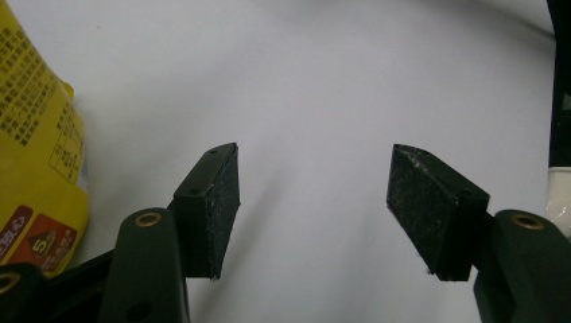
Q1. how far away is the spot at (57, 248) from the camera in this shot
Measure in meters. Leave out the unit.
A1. 0.107

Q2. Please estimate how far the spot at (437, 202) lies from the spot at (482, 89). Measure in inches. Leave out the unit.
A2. 8.8

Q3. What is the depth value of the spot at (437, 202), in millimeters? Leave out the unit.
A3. 78

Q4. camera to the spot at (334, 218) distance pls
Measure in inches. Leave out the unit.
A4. 6.5

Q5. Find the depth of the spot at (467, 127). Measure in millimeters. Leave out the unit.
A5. 224

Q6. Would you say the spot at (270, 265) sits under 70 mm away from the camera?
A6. no

